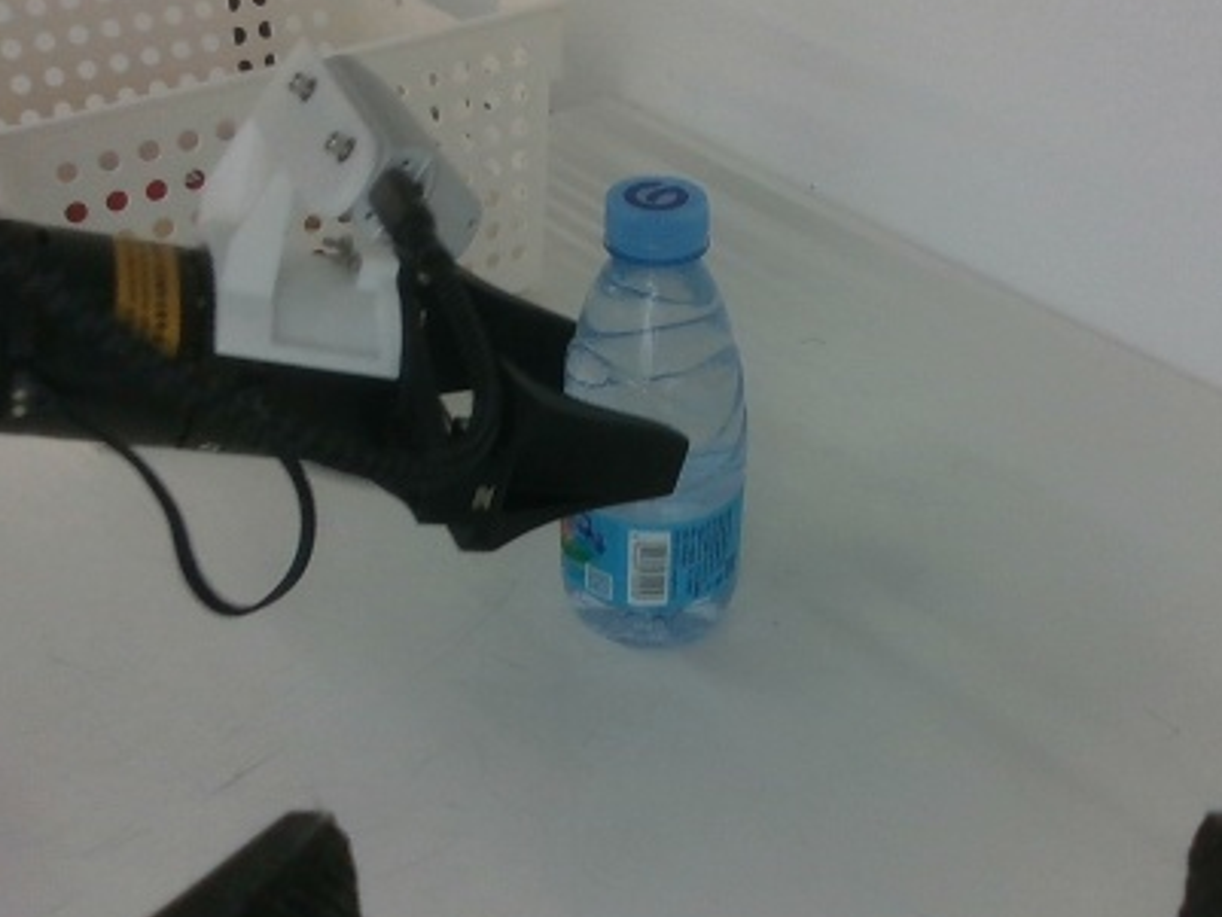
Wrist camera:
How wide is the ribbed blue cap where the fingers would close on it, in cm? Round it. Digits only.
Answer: 3
